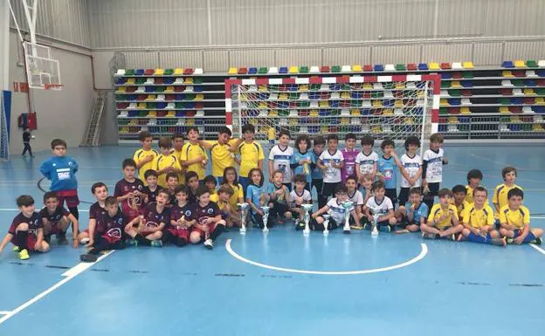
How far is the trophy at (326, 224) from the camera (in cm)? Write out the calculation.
Edges: (326, 214), (326, 235)
Physical size ~ 29.4 cm
Size in the image = 235 - 214 = 21 px
Focal length ~ 370 px
Distance from the camera = focal length * physical size / size in the image = 370 * 29.4 / 21 = 518.0 cm
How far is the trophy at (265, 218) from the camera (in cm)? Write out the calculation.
Edges: (265, 205), (265, 231)
Physical size ~ 37.3 cm
Size in the image = 231 - 205 = 26 px
Distance from the camera = focal length * physical size / size in the image = 370 * 37.3 / 26 = 530.8 cm
